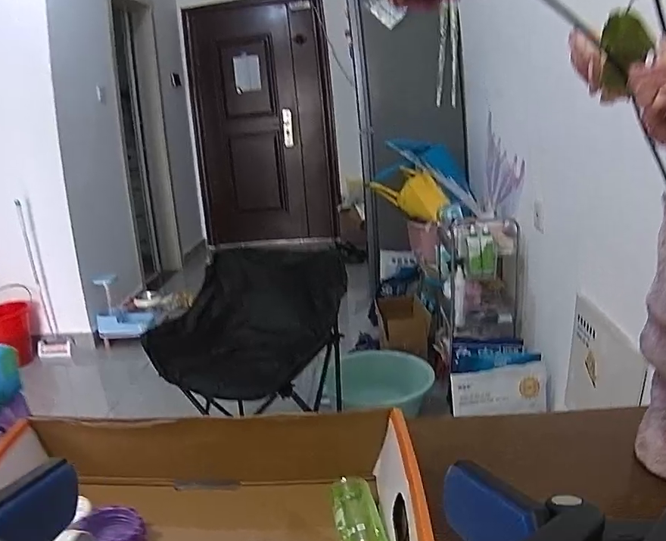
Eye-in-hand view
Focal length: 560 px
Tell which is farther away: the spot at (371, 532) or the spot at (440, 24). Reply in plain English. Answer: The spot at (440, 24) is the farther one.
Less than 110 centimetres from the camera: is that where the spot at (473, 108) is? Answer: No
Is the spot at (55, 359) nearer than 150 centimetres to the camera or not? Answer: No
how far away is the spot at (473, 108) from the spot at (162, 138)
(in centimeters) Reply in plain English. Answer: About 232 centimetres apart.
